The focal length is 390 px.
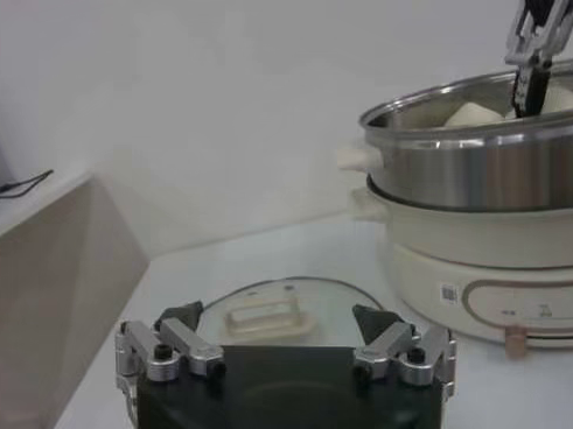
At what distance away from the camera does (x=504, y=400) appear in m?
0.330

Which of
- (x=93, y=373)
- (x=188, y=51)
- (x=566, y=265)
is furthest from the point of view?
(x=188, y=51)

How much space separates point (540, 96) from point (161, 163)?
60.5 centimetres

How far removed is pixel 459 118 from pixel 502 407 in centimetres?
32.2

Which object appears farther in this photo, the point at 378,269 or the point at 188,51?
the point at 188,51

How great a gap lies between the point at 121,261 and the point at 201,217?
204 mm

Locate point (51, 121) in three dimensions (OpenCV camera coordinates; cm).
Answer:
(-43.9, -17.3, 68.9)

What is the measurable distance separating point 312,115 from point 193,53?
23.5 centimetres

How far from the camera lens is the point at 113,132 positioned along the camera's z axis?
2.291ft

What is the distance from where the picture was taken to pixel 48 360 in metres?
0.881

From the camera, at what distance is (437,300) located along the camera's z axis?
0.400m

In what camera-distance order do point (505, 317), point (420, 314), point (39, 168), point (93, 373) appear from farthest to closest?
point (39, 168) > point (93, 373) > point (420, 314) > point (505, 317)

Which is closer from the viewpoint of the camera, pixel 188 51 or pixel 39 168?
pixel 188 51

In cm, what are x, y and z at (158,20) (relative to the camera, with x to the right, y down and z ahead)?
(-21.7, -32.8, 63.4)

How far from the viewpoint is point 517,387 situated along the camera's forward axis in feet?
1.109

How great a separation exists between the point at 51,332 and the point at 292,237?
617 mm

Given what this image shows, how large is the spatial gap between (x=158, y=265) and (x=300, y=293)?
0.336 meters

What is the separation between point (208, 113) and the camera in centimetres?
69.1

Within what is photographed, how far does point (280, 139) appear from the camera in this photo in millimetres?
712

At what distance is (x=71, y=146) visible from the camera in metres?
0.705

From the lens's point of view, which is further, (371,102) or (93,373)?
(371,102)

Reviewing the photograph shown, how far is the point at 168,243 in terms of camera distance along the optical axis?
2.566 ft

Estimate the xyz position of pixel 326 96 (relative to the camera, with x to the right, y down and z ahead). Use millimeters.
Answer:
(69, -210, 686)
